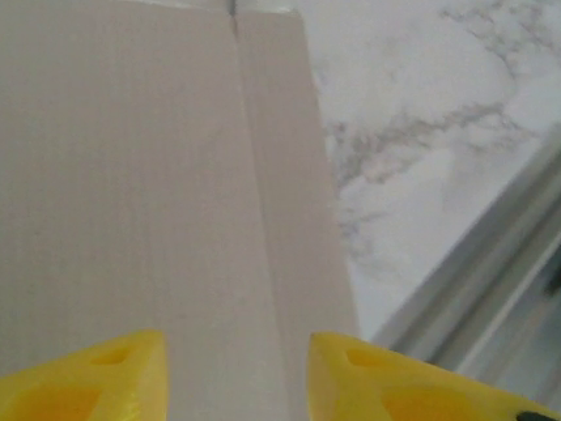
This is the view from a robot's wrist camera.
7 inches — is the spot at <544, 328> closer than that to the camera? No
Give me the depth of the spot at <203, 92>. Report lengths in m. 0.180 metres
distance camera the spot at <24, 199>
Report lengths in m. 0.146 metres
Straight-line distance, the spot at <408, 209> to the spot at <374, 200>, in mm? 18 millimetres
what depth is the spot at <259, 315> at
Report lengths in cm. 17.9 centimetres
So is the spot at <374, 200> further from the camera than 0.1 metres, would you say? Yes
